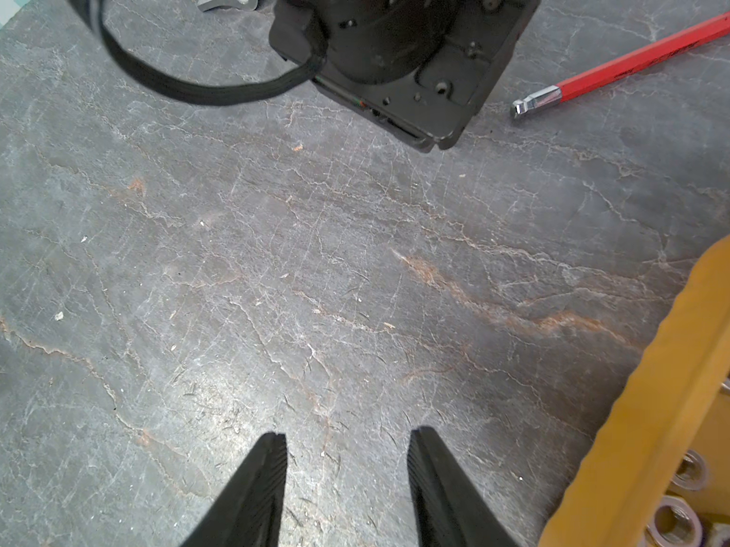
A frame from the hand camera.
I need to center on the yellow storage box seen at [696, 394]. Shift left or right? Right.
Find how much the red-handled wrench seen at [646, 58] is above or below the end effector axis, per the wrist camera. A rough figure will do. Up 0.11 meters.
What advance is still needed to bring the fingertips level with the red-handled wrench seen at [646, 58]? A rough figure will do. 0.17 meters.
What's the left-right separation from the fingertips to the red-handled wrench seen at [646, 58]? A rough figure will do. Right 0.18 meters.
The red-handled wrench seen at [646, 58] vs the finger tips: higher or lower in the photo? Higher.
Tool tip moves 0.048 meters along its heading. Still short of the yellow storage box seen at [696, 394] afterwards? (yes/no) No.
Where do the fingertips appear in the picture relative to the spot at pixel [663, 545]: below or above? Above.
